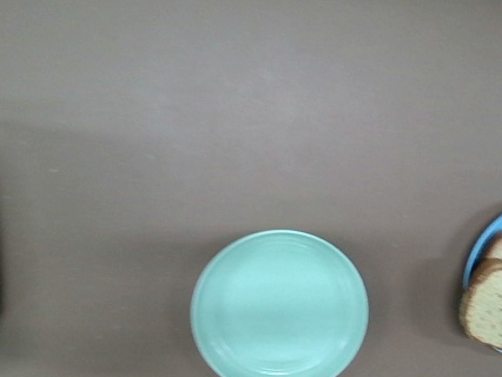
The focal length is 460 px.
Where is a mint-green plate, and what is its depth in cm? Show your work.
Location: (278, 303)
Edges: (191, 312), (367, 312)
Span in pixels = 367 - 191 = 176 px
Actual span ≈ 20.2 cm
Distance from the camera = focal length · actual span / span in pixels = 460 · 20.2 / 176 = 52.8 cm
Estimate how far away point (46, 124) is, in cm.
48.5
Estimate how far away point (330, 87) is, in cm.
50.1
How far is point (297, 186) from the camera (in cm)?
51.9
